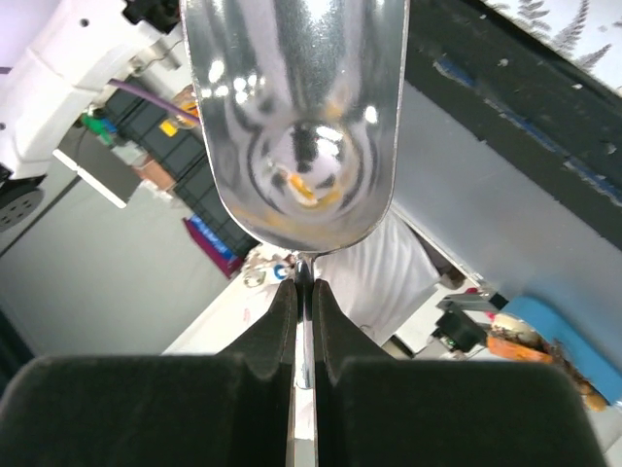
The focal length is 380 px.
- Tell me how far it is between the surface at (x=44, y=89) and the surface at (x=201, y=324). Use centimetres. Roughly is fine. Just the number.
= 197
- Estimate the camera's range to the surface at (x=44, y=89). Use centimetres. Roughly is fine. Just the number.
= 33
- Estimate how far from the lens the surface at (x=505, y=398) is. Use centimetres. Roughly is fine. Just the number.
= 3
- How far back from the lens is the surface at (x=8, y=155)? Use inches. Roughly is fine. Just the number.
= 13
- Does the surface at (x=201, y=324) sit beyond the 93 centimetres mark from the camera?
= Yes
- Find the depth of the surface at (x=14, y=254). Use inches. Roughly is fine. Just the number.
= 109
